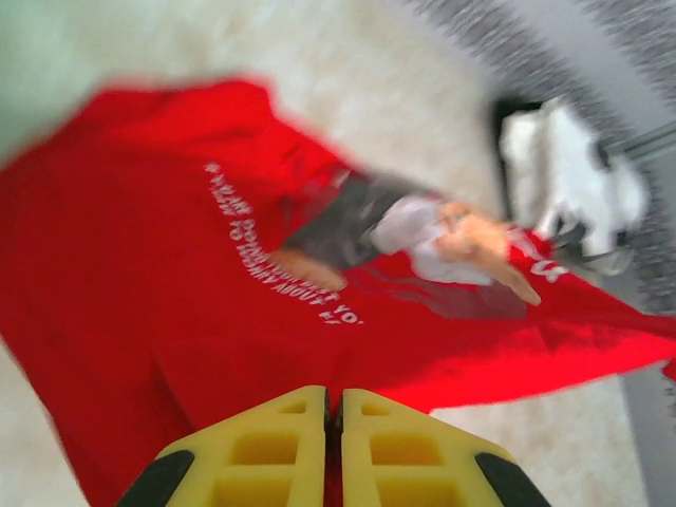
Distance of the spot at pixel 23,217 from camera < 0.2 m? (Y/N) N
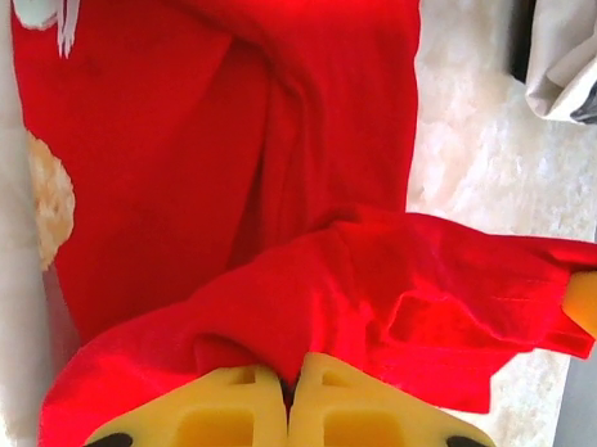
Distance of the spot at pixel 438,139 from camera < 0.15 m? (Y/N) N
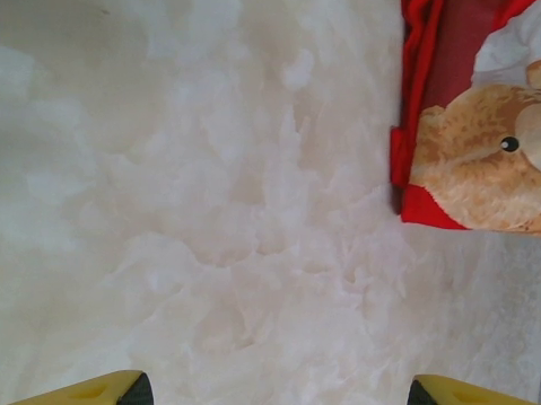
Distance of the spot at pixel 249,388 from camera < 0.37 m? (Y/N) Y
